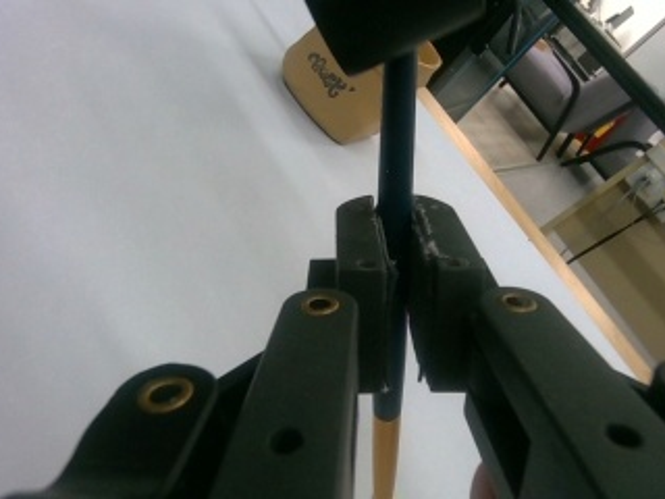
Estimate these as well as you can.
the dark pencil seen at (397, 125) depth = 9.3 cm
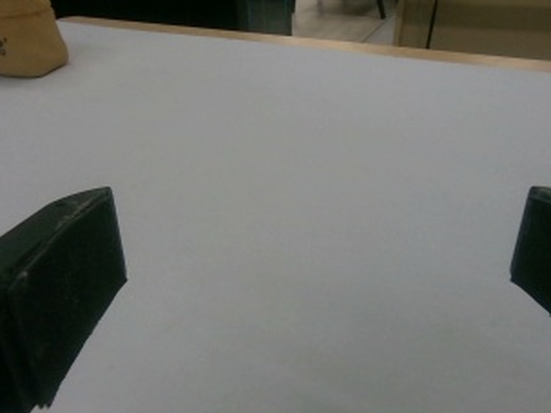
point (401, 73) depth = 37.6 cm
